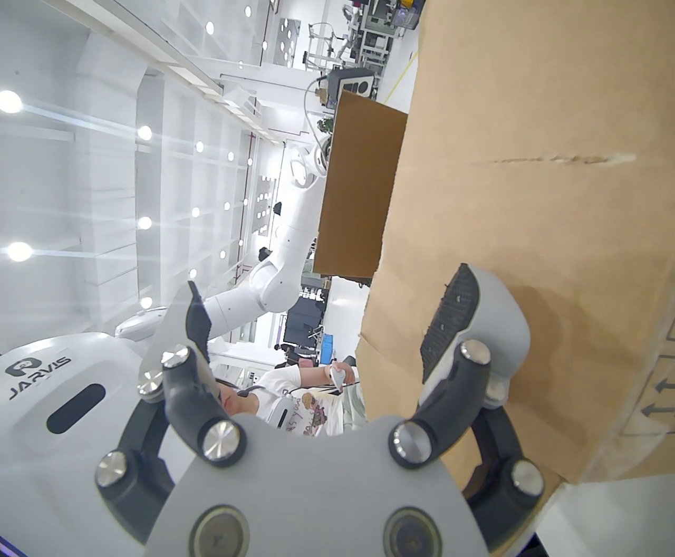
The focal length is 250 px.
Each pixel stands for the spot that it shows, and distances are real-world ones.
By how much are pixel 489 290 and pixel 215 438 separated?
3.53 inches

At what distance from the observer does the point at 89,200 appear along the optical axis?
3.847m

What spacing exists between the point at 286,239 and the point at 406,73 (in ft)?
13.547

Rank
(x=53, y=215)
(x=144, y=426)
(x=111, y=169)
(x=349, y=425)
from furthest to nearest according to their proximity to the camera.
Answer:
(x=111, y=169) > (x=53, y=215) > (x=349, y=425) > (x=144, y=426)

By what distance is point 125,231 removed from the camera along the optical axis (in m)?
4.475

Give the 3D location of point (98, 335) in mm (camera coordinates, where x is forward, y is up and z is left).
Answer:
(370, -102, 349)

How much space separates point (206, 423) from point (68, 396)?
0.346 meters

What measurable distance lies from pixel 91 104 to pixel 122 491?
18.546ft

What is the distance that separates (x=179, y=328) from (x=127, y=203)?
225.48 inches

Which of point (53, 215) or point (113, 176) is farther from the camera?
point (113, 176)

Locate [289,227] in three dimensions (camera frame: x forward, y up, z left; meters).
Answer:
(0.553, 0.091, 0.084)

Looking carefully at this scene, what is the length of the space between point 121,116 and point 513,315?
590.0cm

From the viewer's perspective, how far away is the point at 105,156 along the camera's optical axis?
12.944 ft

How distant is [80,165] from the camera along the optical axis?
3638mm

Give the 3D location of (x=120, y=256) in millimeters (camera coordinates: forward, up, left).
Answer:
(4465, 222, 3756)

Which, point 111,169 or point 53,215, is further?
point 111,169

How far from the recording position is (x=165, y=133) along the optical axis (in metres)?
4.774

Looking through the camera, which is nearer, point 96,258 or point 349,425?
point 349,425

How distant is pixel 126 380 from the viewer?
0.325 meters

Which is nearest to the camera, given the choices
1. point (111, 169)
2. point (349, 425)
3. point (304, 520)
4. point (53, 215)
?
point (304, 520)

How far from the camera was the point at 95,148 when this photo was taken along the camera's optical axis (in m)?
3.770

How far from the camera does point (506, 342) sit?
0.250 ft

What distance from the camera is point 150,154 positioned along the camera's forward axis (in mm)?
4615
